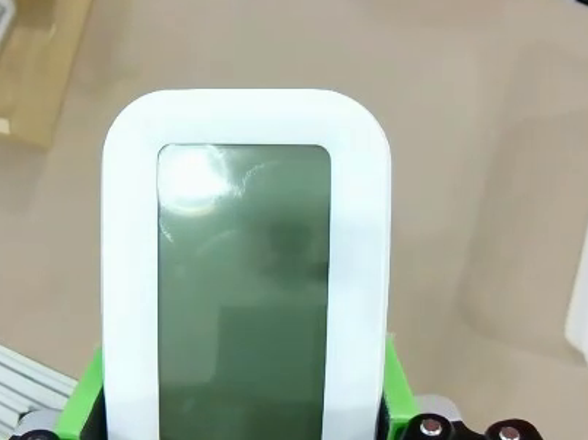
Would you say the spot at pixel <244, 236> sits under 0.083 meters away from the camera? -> No.
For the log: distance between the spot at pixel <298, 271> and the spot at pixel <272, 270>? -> 0.005 meters.
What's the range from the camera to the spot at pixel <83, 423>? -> 0.101 meters.
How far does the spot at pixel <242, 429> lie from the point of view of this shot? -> 0.110 meters.
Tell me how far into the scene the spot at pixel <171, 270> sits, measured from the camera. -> 0.109 meters.
